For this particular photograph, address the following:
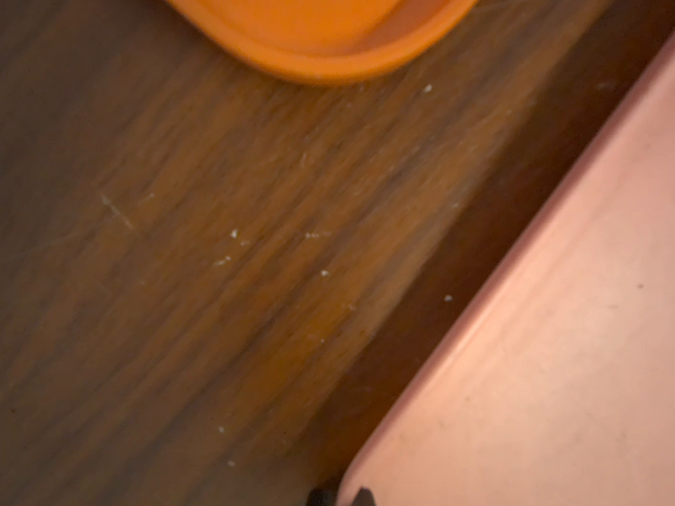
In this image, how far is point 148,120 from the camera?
73 mm

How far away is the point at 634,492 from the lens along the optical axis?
0.091 m

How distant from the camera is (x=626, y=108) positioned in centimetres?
7.2

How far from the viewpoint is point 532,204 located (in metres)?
0.082

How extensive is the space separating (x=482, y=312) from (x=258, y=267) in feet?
0.175

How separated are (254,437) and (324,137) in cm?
6.9

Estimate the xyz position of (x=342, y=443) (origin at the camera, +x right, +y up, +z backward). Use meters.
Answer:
(0.001, -0.045, -0.083)

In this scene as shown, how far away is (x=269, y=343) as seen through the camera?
3.19 inches

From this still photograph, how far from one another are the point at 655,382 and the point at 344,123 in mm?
98

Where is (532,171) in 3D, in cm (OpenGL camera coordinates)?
(4.4, 1.7, -8.1)

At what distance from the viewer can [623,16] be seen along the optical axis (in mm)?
72

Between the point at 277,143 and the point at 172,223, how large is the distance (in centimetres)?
2.8

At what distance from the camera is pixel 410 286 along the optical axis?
83mm

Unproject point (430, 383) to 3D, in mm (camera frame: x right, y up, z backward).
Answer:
(22, -29, -79)

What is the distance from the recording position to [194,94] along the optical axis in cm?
7.3

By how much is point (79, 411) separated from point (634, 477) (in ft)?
0.477

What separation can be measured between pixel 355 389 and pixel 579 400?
5.7 centimetres

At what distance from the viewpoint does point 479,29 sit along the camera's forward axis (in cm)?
7.7
